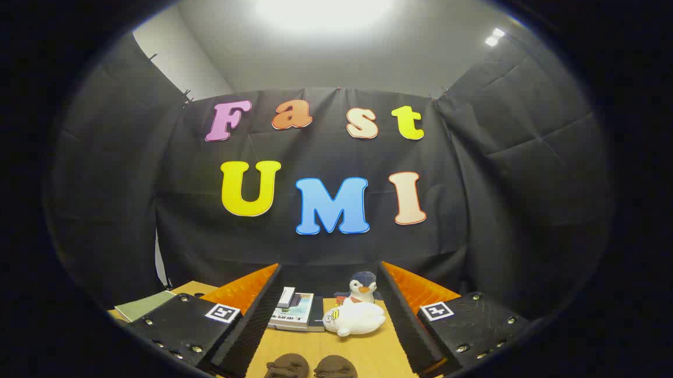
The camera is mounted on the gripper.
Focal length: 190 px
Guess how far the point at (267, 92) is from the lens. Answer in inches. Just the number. 42.0
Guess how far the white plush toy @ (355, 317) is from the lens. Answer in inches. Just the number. 17.0
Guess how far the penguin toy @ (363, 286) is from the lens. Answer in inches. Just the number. 22.0
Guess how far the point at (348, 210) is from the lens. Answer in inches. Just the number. 36.1
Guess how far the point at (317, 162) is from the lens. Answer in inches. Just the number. 38.2
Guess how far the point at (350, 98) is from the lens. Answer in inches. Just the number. 43.2
